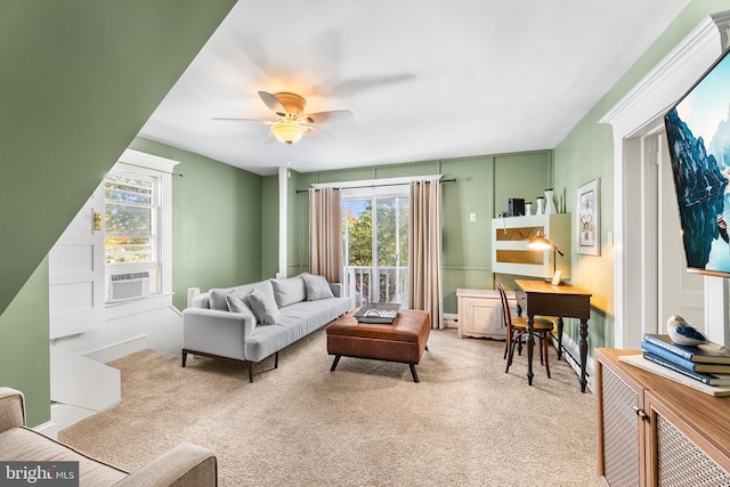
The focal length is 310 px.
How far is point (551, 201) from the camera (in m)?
3.55
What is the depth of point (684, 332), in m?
1.20
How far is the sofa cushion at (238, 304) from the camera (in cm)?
307.0
